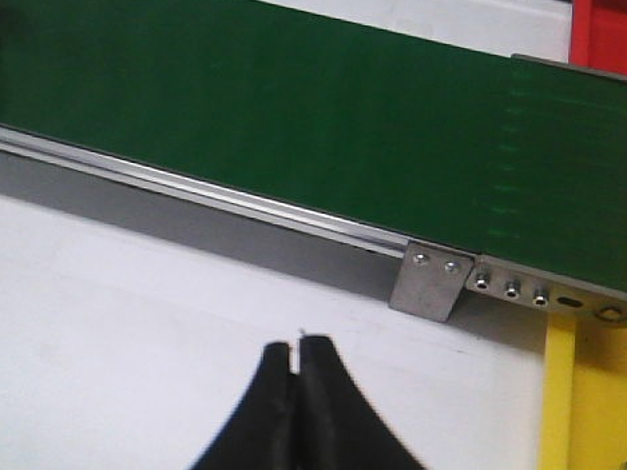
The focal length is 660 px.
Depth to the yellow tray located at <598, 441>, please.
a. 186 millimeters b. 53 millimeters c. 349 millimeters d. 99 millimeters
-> c
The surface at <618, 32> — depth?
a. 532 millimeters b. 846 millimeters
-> a
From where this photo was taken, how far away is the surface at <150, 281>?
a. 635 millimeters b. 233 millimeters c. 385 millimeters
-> c
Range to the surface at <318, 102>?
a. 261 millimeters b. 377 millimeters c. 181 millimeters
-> b
